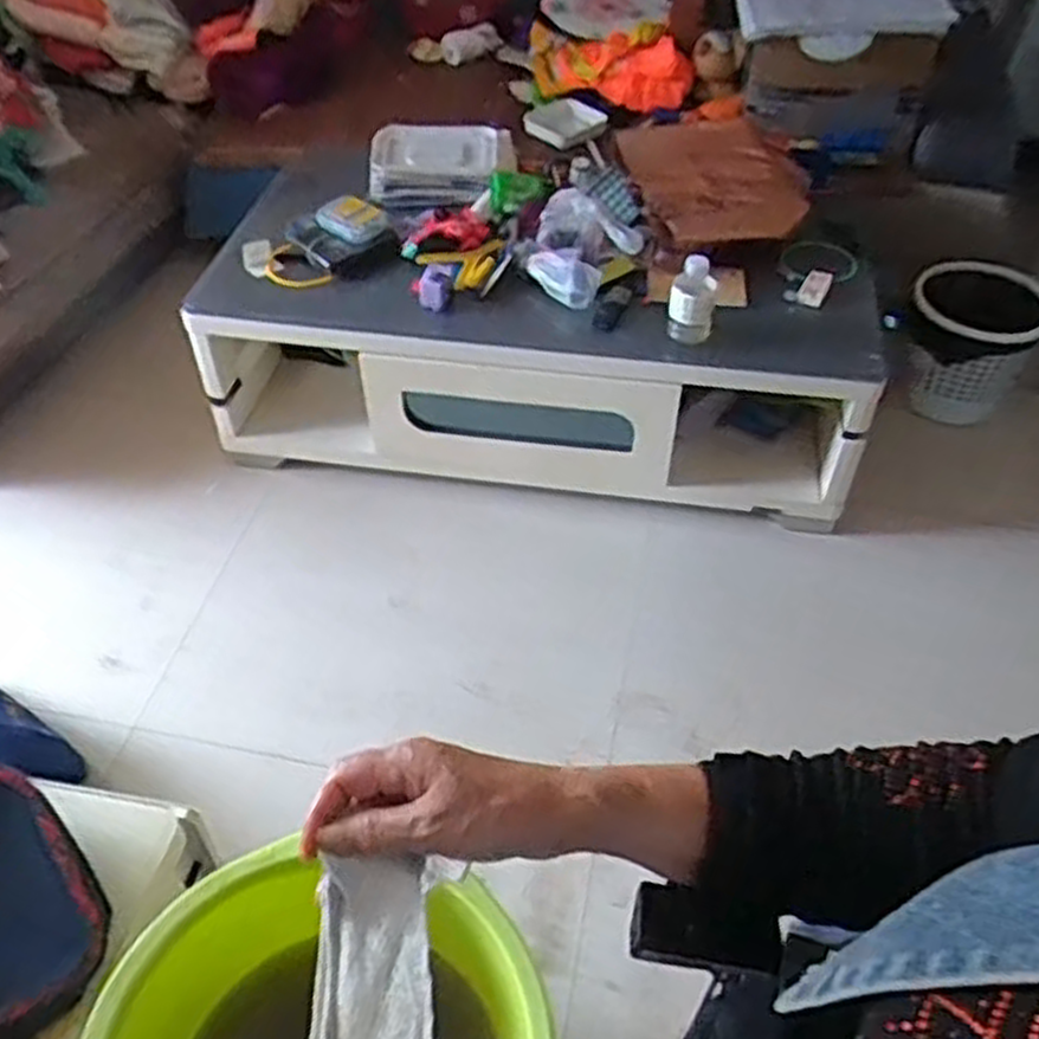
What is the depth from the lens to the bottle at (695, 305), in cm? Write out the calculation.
Edges: (699, 254), (685, 344)
True span across the line of sight ≈ 15.8 cm
Span in the image = √((699 − 685)² + (344 − 254)²) = 91 px
Focal length ≈ 950 px
Distance from the camera = focal length × true span ÷ span in the image = 950 × 15.8 ÷ 91 = 164.9 cm
